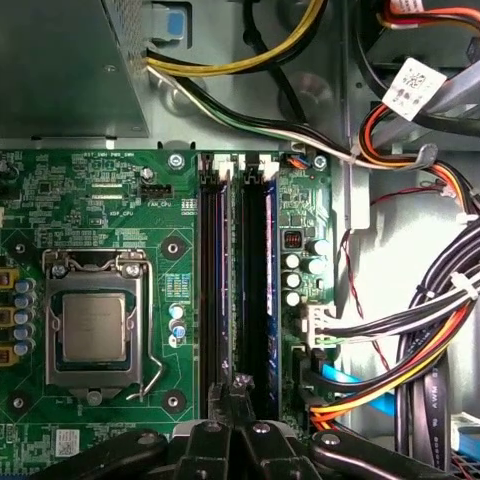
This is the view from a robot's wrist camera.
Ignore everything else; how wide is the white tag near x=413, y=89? Maybe 1.3 cm.
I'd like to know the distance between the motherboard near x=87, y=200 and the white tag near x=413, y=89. ~14.7 cm
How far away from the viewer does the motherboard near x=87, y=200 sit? About 19.7 cm.
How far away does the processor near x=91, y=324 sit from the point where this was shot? I'd say 18.9 cm.
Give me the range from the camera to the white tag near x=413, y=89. Around 12.9 cm.
